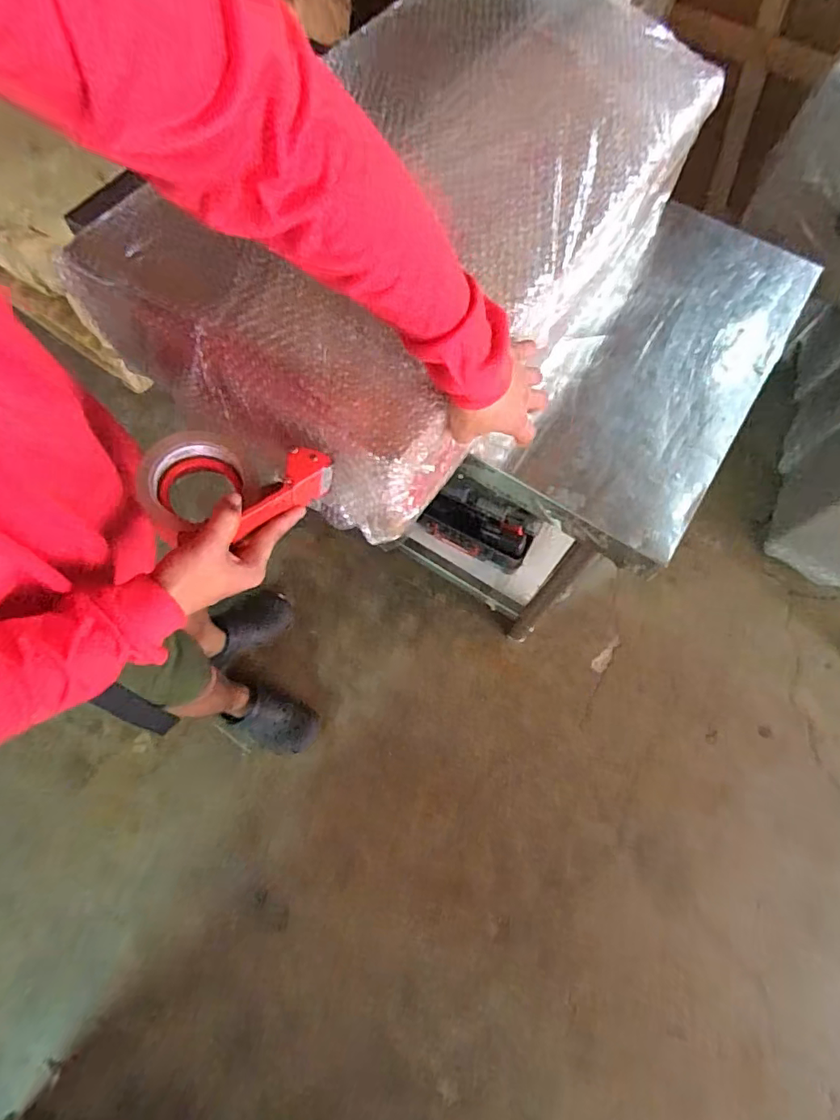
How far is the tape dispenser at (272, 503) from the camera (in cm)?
51.5
